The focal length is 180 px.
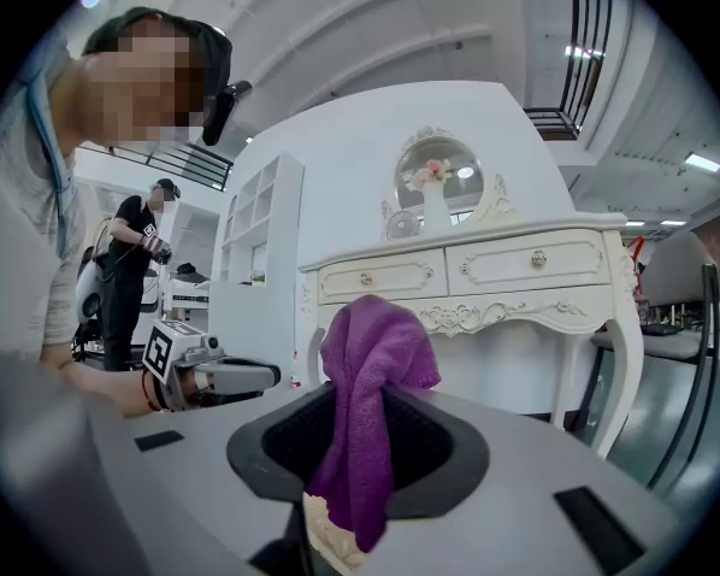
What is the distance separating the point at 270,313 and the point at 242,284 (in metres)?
0.262

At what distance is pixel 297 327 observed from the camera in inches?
49.23

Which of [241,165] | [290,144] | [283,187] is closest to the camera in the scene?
[283,187]

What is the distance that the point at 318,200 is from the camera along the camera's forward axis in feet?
4.234

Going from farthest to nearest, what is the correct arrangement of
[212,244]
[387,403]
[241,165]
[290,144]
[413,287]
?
[212,244]
[241,165]
[290,144]
[413,287]
[387,403]

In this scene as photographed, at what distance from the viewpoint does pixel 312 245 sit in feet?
4.127

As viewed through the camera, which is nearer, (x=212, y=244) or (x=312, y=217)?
(x=312, y=217)

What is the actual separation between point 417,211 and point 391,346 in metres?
0.883

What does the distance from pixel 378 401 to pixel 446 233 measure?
0.416 m

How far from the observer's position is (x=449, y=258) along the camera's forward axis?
1.348 feet

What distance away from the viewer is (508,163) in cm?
62.9

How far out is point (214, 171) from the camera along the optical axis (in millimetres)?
2802

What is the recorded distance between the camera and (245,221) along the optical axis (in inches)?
63.20

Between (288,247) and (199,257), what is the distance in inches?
143.38

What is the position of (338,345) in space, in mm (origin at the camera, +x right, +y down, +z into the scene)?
(-14, 38, 117)

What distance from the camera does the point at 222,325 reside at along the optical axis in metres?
0.854

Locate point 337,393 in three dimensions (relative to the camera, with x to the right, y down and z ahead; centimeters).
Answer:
(-1.3, 6.3, 9.9)

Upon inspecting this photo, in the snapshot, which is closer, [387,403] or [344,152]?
[387,403]

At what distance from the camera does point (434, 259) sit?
429 millimetres

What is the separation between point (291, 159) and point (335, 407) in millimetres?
1820

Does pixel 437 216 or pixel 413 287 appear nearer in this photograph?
pixel 413 287

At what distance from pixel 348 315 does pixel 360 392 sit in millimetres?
54

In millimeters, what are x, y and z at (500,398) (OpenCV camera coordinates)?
(616, 477, 599)
